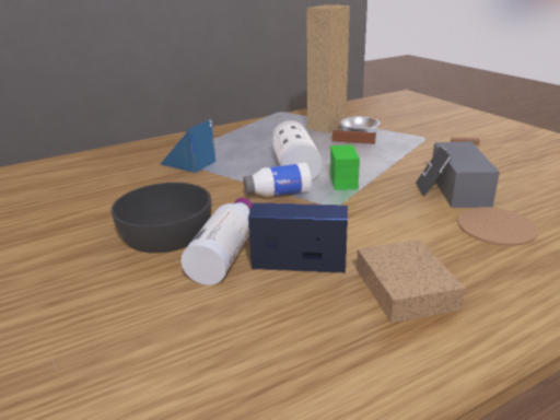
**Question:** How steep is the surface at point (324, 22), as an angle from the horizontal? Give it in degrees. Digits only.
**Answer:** 90

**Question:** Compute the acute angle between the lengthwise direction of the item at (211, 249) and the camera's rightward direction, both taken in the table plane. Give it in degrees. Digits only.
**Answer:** 76

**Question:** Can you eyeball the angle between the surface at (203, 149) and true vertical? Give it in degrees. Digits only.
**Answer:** 0

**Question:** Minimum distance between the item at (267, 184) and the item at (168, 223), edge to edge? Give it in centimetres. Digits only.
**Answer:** 7.1

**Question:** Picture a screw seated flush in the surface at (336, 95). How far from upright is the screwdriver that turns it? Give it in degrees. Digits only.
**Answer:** 90

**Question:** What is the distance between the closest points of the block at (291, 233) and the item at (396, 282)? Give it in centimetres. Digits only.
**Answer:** 1.3

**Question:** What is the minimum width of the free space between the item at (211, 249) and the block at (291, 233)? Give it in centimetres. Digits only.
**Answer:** 1.2

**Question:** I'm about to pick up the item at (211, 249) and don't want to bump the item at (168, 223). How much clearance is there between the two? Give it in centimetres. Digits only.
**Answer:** 1.0

